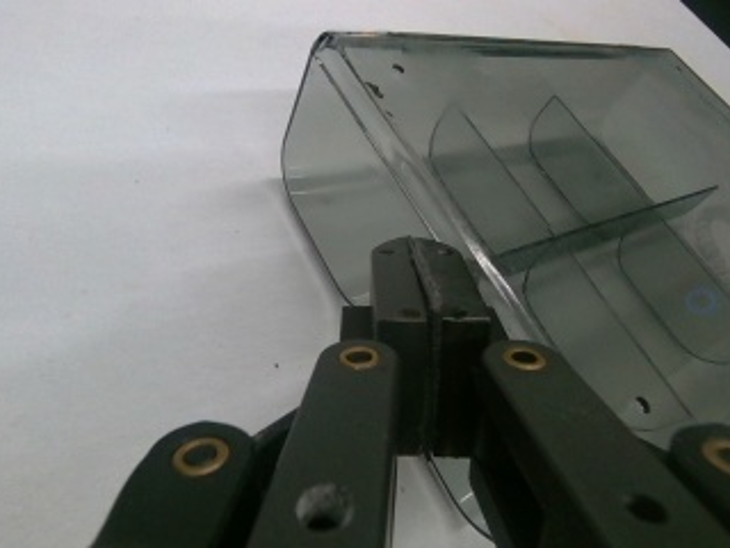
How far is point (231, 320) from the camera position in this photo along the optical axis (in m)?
0.13

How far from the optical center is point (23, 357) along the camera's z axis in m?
0.10

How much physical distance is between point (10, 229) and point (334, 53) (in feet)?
0.29

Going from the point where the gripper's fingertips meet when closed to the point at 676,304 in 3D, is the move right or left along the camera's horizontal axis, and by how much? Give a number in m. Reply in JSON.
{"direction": "right", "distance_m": 0.105}

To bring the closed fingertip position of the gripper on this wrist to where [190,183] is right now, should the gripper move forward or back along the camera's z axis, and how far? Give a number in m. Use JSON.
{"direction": "forward", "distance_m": 0.032}

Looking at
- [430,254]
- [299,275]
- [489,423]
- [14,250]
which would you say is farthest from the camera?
[299,275]

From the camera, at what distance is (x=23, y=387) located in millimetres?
100

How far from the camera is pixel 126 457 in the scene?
0.10 meters

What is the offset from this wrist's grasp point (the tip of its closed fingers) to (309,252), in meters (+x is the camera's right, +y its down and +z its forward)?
(-0.025, -0.008, 0.035)

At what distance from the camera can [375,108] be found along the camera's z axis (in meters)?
0.11

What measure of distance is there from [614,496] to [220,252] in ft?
0.37

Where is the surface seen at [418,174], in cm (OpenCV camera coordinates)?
(1.0, -1.9, 9.5)

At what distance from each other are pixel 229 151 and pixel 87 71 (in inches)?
1.95

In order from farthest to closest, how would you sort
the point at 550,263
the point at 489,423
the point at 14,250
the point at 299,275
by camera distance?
the point at 550,263
the point at 299,275
the point at 14,250
the point at 489,423

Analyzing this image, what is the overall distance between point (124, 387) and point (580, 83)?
0.622 ft

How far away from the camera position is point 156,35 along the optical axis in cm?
17.2

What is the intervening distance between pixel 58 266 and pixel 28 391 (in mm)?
31

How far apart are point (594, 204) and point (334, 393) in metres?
0.17

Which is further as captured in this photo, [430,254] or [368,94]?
[368,94]

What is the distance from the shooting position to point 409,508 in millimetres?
114

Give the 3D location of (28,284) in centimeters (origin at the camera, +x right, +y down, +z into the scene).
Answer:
(-7.7, 0.2, 11.2)

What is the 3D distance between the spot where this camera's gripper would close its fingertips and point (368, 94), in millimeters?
44

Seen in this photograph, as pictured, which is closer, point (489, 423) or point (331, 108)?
point (489, 423)

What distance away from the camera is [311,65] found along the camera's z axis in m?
0.12

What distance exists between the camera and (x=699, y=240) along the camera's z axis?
0.20 metres

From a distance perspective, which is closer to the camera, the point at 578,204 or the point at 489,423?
the point at 489,423

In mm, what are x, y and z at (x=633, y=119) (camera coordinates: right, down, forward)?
(110, -63, 204)
